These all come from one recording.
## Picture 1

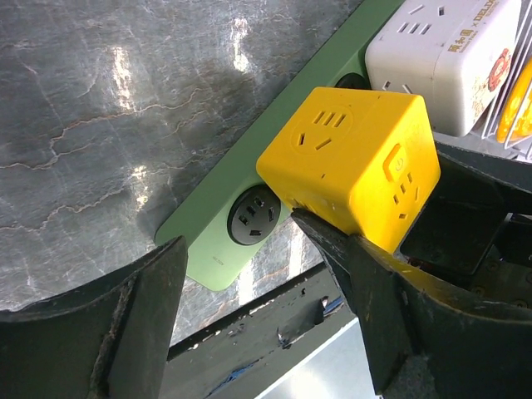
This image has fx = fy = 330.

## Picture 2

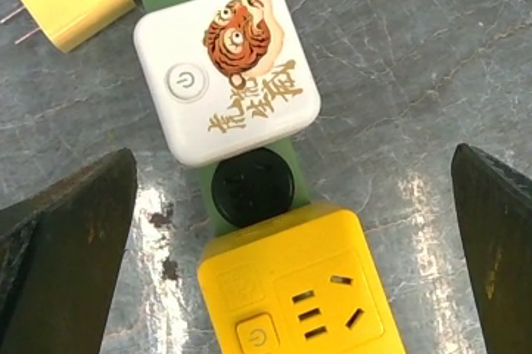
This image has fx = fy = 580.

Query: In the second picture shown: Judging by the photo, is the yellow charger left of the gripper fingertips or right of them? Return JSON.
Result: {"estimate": "left"}
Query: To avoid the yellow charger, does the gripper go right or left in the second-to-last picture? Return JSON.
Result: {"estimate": "left"}
